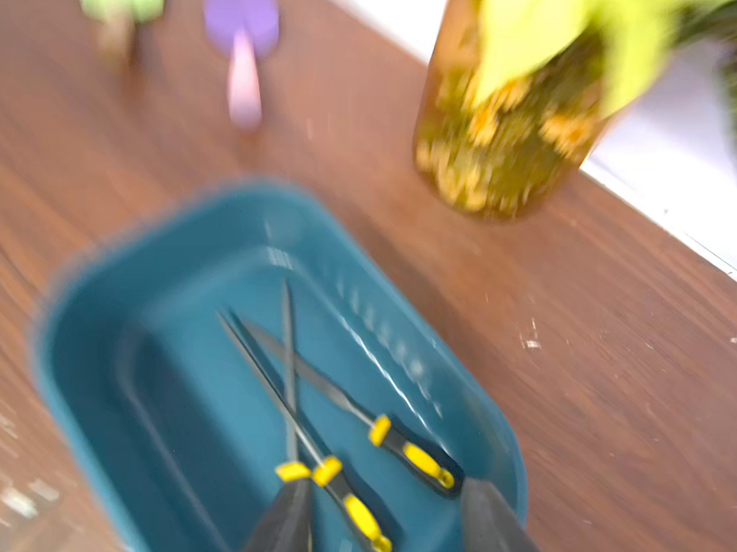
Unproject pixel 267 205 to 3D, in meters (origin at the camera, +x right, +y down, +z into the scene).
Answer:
(-0.065, -0.043, 0.258)

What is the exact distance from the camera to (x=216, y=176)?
34.1 centimetres

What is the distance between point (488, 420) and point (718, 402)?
25.1 cm

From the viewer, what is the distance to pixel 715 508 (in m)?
0.286

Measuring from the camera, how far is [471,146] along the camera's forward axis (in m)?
0.304

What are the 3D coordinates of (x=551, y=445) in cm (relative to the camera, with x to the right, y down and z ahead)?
(13.0, 11.3, 28.5)

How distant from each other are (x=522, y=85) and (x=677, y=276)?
0.269m

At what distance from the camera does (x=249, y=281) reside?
0.294 meters

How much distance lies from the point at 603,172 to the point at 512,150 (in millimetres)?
189

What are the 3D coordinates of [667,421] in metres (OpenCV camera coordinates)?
(0.232, 0.105, 0.311)

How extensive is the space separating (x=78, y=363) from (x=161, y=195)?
0.147 m

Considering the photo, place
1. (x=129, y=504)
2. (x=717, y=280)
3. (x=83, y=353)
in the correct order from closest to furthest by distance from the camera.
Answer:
1. (x=129, y=504)
2. (x=83, y=353)
3. (x=717, y=280)

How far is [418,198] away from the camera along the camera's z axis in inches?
14.48

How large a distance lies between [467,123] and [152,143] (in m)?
0.267

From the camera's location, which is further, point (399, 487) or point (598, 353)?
point (598, 353)

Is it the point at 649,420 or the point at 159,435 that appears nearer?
the point at 159,435

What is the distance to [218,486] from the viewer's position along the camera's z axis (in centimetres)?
23.2

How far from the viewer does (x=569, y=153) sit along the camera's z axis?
0.998 ft

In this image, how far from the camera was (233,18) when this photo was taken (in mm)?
430

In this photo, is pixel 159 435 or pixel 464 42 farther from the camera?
pixel 464 42

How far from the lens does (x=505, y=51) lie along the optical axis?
0.568ft

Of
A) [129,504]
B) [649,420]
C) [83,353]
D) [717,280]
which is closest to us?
[129,504]

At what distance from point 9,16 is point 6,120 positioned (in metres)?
0.138
